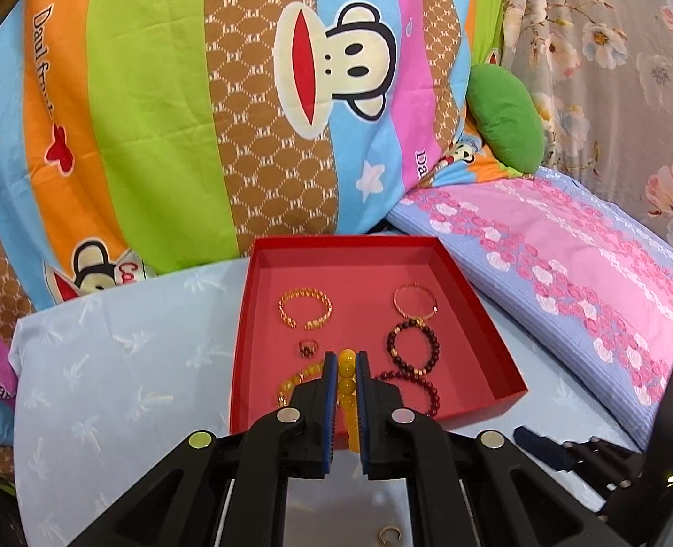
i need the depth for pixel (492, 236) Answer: Approx. 40.5 centimeters.
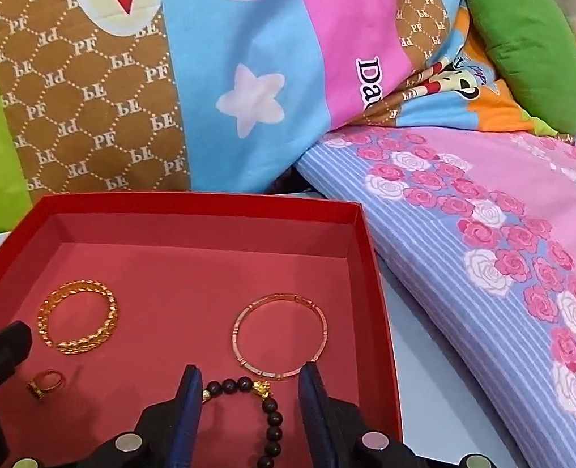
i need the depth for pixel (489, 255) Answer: Approx. 21.1 centimeters.
